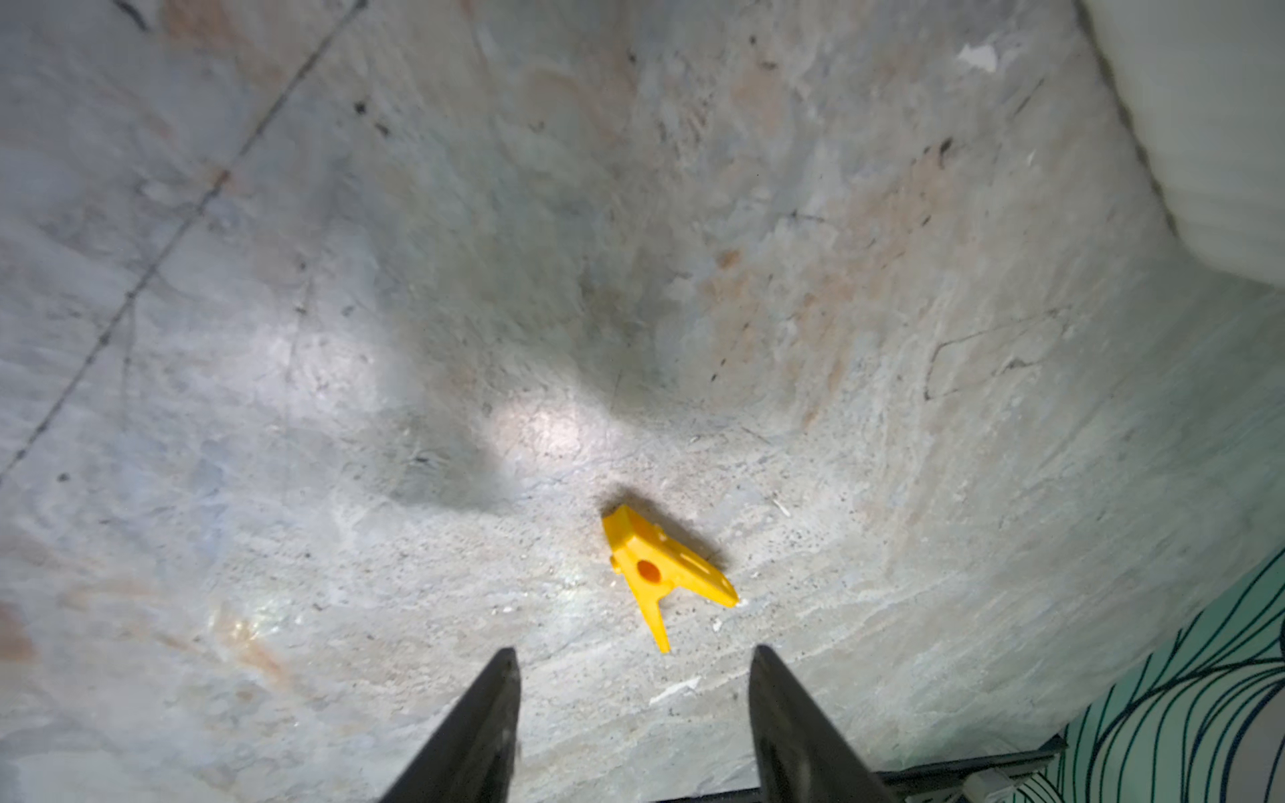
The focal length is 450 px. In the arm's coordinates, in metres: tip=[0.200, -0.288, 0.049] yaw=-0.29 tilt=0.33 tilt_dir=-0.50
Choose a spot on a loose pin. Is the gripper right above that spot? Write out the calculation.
Loose pin: at (660, 574)
Where the gripper would land: (587, 522)
Gap right in the image ≈ 0.018 m
Gap up in the image ≈ -0.016 m
Image right, in the arm's axes = (cos(yaw), sin(yaw)) = (cos(-0.29), sin(-0.29)) = (0.958, -0.286)
Image up, in the arm's axes = (-sin(yaw), cos(yaw)) = (0.286, 0.958)
Move = gap right × image right + gap up × image up = 0.018 × (0.958, -0.286) + (-0.016) × (0.286, 0.958) = (0.013, -0.020) m
Goal = tip + move = (0.200, -0.288) + (0.013, -0.020) = (0.213, -0.308) m
Length of the move = √(0.013² + (-0.020)²) = 0.024 m
Lined up (within 0.02 m)? 0.024 ≥ 0.02, so no
